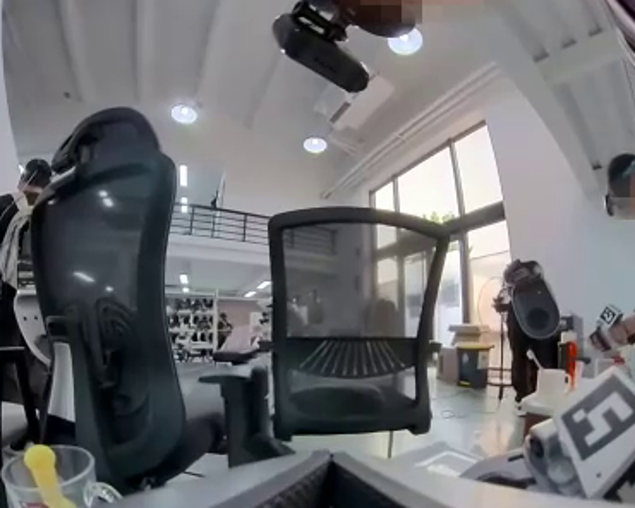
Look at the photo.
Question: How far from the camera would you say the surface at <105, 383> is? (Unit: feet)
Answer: The depth is 1.3 feet.

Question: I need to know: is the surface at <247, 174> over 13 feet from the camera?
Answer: yes

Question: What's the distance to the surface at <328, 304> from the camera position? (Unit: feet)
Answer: That's 2.2 feet.

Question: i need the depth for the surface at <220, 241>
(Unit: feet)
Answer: 16.6 feet from the camera.

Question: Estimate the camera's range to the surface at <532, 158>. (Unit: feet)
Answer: Depth: 9.6 feet.

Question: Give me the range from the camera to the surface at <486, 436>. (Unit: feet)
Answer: Somewhere near 3.8 feet.

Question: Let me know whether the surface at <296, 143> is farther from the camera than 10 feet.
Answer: yes

